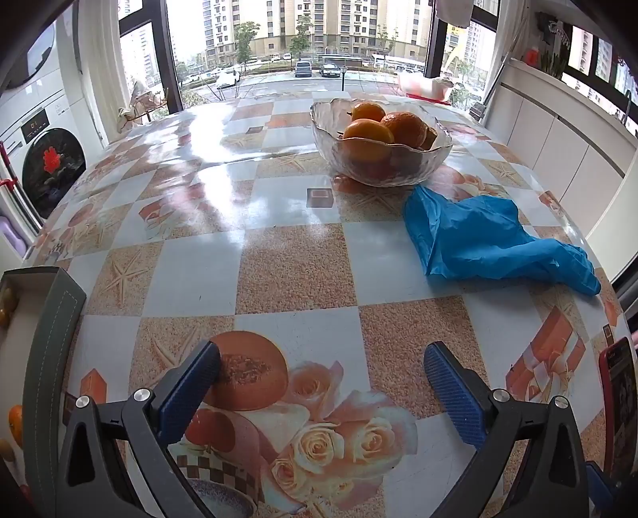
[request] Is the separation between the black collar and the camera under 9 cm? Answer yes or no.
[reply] no black collar in this image
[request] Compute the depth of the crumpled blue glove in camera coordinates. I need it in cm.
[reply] 14.3 cm
